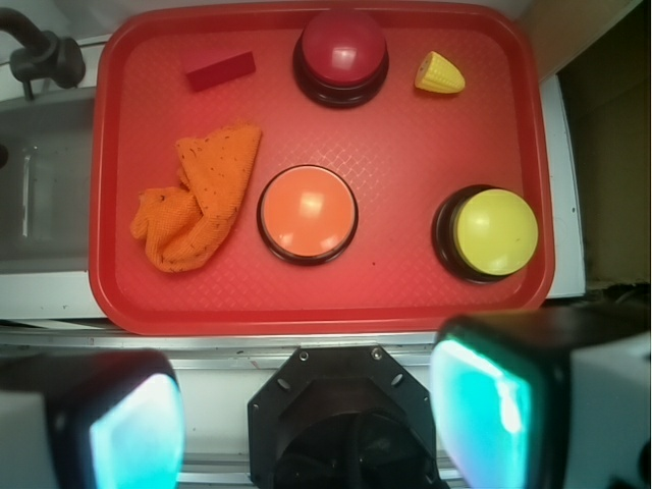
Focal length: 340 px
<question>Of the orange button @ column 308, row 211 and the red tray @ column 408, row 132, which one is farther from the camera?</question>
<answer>The more distant is the red tray.</answer>
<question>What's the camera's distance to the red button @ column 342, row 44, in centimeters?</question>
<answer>It's about 27.4 cm away.</answer>
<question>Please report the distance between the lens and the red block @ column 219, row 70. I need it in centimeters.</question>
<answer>Looks like 29.4 cm.</answer>
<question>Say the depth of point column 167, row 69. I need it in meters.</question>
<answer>About 0.306 m from the camera.</answer>
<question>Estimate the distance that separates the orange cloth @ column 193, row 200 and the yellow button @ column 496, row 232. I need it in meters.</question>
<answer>That's roughly 0.248 m.</answer>
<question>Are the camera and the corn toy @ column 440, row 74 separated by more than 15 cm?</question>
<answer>yes</answer>
